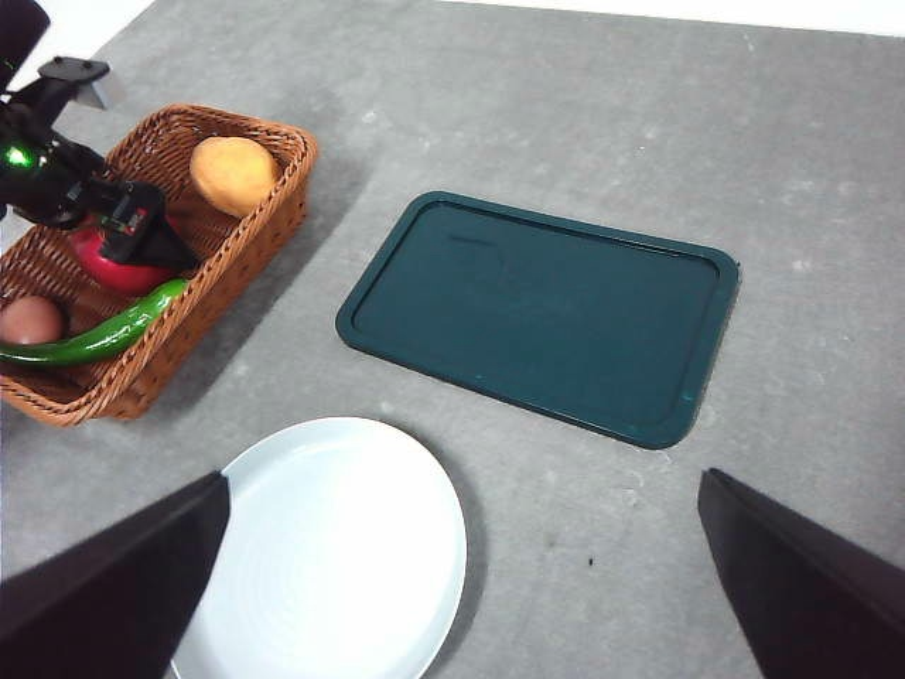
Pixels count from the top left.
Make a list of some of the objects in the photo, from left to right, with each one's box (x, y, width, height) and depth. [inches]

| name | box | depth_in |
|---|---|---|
| brown wicker basket | [0, 105, 317, 321] | 18.5 |
| green chili pepper | [0, 279, 187, 87] | 18.8 |
| brown egg | [0, 296, 64, 48] | 19.3 |
| white plate | [173, 419, 294, 260] | 15.3 |
| yellow bread roll | [189, 137, 90, 81] | 20.1 |
| dark green tray | [337, 192, 401, 256] | 17.5 |

